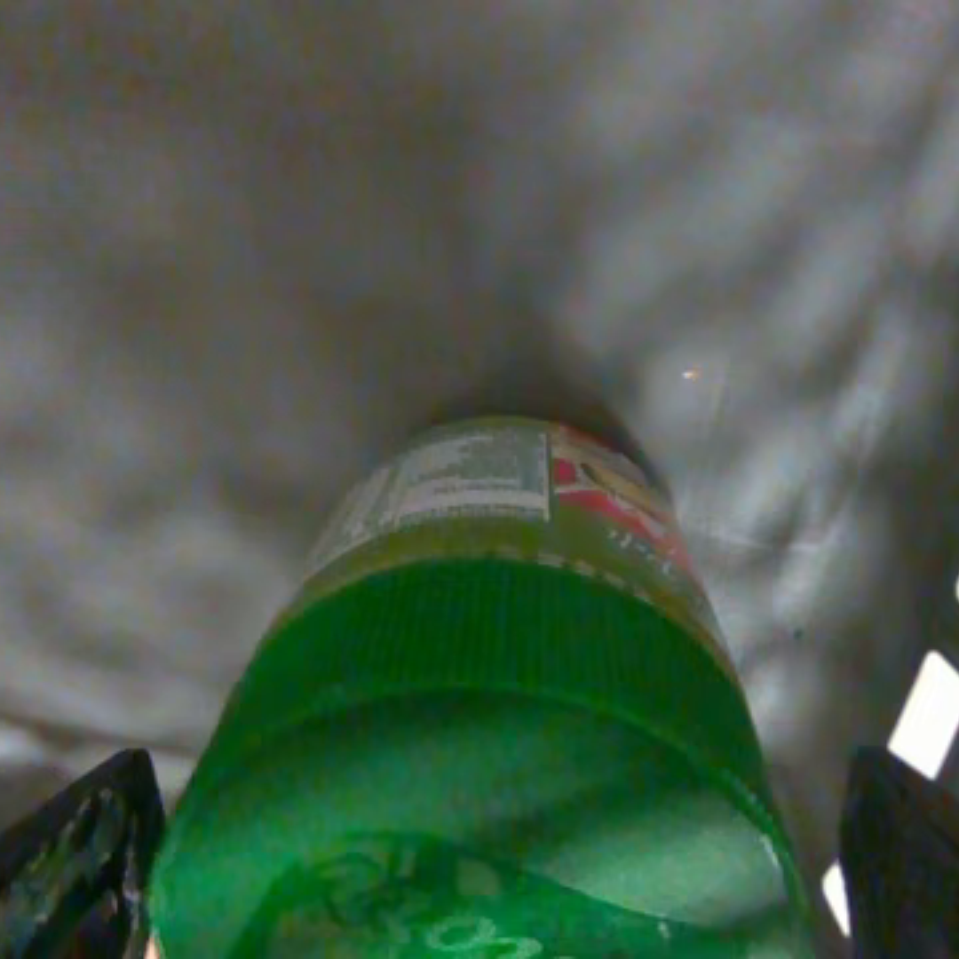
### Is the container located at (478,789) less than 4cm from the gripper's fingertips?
yes

